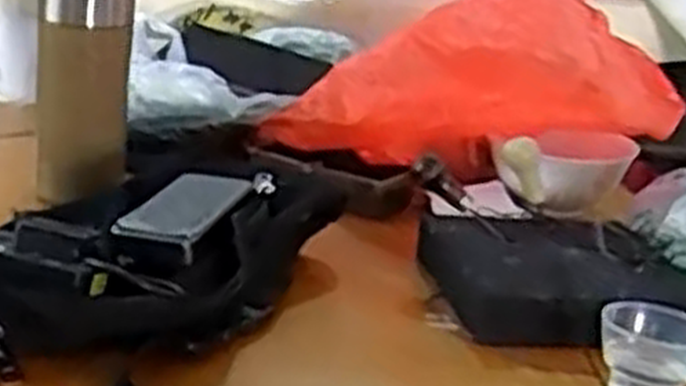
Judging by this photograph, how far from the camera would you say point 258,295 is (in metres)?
0.62

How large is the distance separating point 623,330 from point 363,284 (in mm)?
183

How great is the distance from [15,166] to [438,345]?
2.037 ft

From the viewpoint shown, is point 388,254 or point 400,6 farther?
point 400,6

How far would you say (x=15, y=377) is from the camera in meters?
0.54

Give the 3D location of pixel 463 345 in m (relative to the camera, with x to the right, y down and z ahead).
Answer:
(0.069, 0.088, 0.628)

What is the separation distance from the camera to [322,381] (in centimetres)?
56.9

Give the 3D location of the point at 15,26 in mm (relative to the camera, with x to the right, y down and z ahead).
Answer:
(-327, -167, 1048)

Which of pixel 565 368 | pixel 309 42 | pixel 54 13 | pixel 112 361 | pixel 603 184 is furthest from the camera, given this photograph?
pixel 309 42

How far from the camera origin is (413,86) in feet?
2.86

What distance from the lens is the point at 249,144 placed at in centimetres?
89.3

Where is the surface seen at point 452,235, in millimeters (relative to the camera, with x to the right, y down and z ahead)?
(73, 28, 727)

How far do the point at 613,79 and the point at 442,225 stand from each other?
0.534 ft

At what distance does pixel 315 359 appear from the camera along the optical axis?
59.2 cm

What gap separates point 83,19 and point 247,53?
10.73 inches

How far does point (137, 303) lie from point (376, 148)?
1.208ft

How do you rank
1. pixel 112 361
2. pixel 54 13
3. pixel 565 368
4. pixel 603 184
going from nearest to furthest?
pixel 112 361 → pixel 565 368 → pixel 54 13 → pixel 603 184

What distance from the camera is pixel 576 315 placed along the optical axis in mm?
619

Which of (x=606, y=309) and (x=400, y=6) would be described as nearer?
(x=606, y=309)

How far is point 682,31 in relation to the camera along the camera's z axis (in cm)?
111.6

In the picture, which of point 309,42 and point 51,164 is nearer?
point 51,164

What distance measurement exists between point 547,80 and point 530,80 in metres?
0.01

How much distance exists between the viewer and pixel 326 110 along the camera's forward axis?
2.909ft
